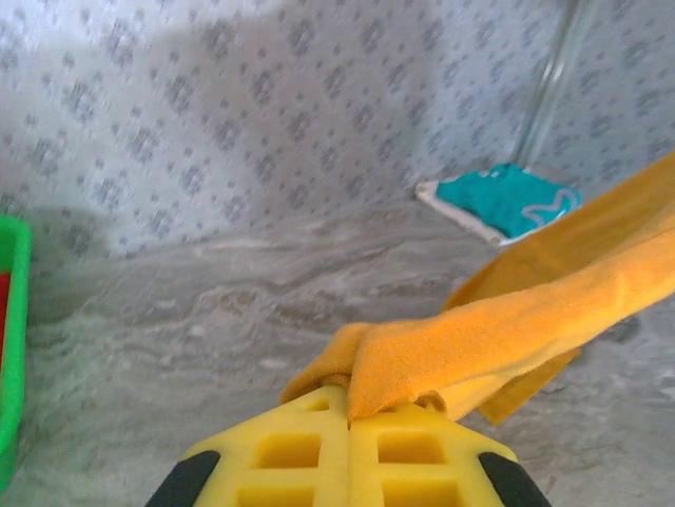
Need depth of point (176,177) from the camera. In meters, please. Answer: 0.613 m
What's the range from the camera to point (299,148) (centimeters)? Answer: 68.0 cm
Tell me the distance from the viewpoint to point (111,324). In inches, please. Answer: 20.6 in
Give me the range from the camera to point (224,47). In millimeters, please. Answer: 538 mm
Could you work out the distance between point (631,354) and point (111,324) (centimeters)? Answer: 69.1 cm
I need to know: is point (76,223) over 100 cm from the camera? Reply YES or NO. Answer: NO
